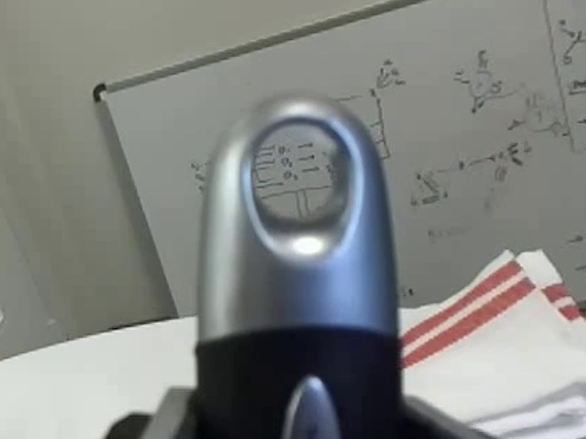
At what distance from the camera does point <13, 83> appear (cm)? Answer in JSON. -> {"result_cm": 198.3}
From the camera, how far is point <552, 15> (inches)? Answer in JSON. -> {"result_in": 74.0}
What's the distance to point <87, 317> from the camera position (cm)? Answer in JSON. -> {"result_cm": 221.9}
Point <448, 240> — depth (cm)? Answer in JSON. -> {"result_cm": 205.7}
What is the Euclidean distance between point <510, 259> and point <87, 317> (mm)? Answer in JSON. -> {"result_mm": 1710}
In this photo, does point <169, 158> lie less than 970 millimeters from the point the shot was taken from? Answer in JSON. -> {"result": false}
